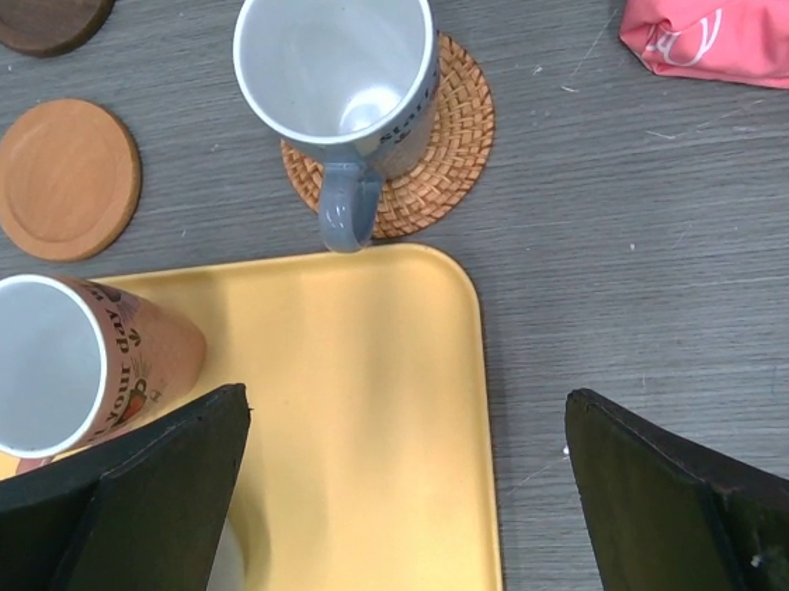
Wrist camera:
The left/right gap between the gripper fingers and the wicker coaster at <424, 194> measures 8mm to the right.
The gap between the jaw tips and the yellow tray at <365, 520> is about 145mm.
In the gripper's forward direction, the gap from the tips to the wicker coaster at <424, 194> measures 140mm.
The distance separating the orange-brown coaster at <65, 183> from the fingertips is 259mm.
In the left-right direction, the cup at <337, 68> is displaced from the claw by 31mm to the left.
